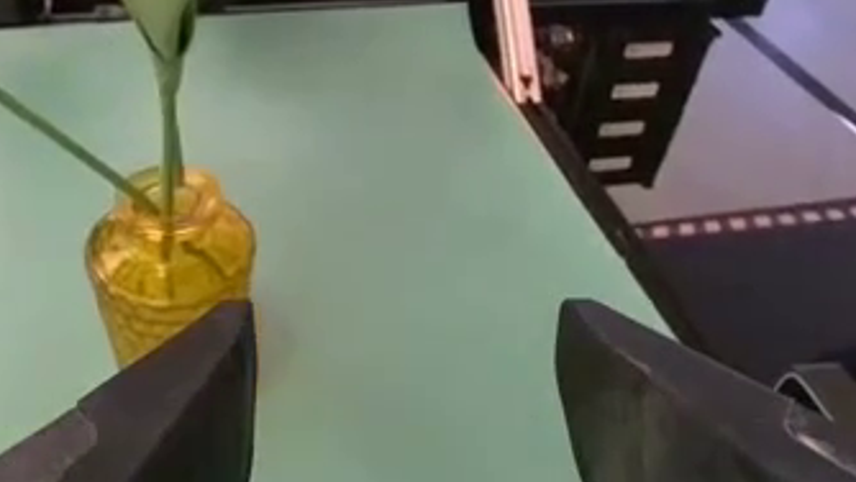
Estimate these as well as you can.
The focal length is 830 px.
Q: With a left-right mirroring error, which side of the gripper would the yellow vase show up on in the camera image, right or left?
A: right
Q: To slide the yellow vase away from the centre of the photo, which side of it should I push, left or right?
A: right
